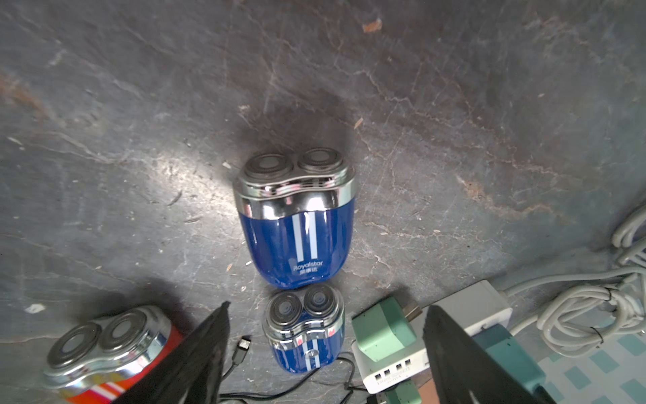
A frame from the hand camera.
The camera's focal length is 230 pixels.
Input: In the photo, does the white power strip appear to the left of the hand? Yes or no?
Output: No
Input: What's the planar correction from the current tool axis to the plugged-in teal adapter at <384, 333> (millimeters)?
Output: 49 mm to the right / 91 mm down
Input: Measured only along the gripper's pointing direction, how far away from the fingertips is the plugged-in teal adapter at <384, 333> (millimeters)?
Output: 57 mm
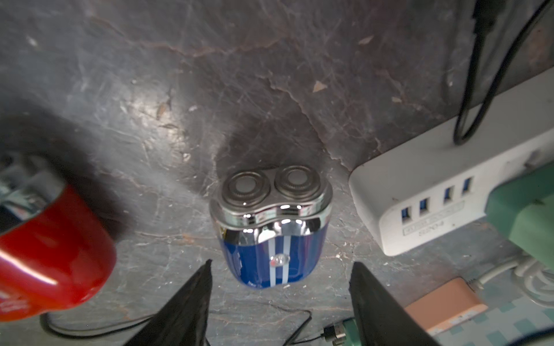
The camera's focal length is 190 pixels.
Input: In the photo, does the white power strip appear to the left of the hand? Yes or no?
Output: No
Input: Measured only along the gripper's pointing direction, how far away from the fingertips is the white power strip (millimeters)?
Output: 14 mm
